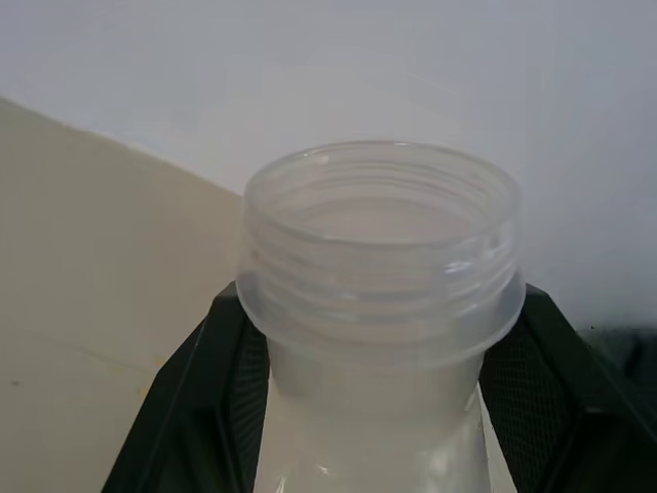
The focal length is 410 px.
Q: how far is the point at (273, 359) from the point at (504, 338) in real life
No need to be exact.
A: 0.04m
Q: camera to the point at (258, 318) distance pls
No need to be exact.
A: 0.07m
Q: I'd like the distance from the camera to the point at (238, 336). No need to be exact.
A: 0.07m
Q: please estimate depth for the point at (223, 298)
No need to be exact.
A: 0.07m
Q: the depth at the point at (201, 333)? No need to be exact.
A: 0.07m
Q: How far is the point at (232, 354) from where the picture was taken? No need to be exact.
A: 0.06m
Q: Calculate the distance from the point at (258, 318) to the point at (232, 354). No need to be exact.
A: 0.01m
